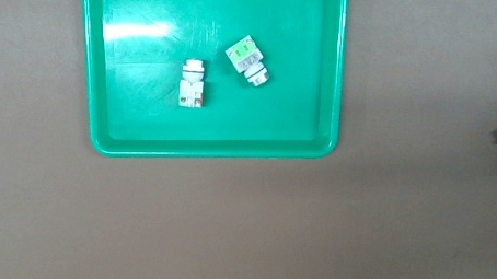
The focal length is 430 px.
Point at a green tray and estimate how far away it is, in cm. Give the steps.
Position in the image: (157, 103)
Endpoints: (85, 58), (344, 58)
Span in pixels = 344 - 85 = 259 px
Actual span ≈ 33.8 cm
Depth = focal length * actual span / span in pixels = 430 * 33.8 / 259 = 56.1 cm
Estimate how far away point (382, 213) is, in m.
0.619
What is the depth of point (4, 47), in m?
0.585
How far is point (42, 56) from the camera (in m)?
0.585
